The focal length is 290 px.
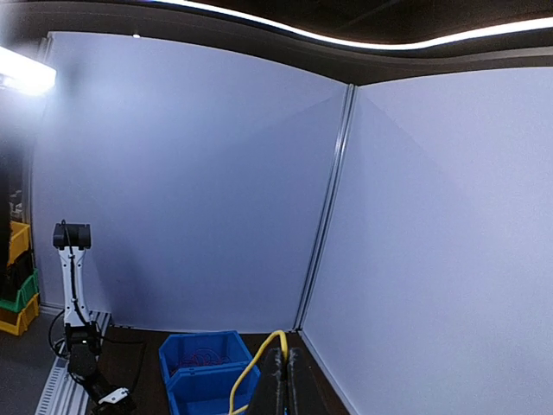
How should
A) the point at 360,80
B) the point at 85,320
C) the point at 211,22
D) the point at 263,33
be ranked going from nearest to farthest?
the point at 85,320
the point at 211,22
the point at 263,33
the point at 360,80

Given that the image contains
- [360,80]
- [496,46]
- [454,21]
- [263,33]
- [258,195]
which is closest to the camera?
[258,195]

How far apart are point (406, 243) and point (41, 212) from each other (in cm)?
108.0

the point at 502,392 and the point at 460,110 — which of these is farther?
the point at 460,110

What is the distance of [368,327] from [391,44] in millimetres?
2655

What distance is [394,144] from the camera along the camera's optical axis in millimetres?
746

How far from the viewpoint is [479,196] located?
48.7 cm

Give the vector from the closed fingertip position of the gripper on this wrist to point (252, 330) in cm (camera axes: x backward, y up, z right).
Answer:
(-98.7, -43.6, -11.1)

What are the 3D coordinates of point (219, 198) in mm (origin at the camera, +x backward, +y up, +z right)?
(-912, 23, -191)

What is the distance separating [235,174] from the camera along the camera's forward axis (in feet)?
2.981

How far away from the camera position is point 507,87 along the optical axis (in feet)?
1.358

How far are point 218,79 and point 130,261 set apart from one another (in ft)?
2.103

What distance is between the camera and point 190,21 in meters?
2.593

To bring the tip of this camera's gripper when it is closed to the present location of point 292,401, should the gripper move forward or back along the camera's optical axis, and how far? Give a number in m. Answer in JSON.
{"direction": "back", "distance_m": 0.029}

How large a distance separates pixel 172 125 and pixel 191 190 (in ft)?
0.680

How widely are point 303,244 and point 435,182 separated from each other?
21.90 inches

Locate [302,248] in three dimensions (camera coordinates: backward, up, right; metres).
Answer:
(-1.054, -0.155, 0.080)

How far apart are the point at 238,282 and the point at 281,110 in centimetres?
60.2

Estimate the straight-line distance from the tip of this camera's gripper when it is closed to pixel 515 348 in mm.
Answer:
520

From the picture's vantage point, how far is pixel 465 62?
210.4cm

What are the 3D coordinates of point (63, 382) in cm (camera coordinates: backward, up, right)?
(-52.6, -46.7, -57.3)

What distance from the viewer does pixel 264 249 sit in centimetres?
100.7

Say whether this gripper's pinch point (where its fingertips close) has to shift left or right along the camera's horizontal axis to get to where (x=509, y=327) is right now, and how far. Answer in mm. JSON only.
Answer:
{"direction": "right", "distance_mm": 402}

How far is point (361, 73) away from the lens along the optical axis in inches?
128.08

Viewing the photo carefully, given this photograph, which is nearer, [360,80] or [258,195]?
[258,195]

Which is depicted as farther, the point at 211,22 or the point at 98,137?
the point at 211,22

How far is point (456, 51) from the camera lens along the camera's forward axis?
2128mm
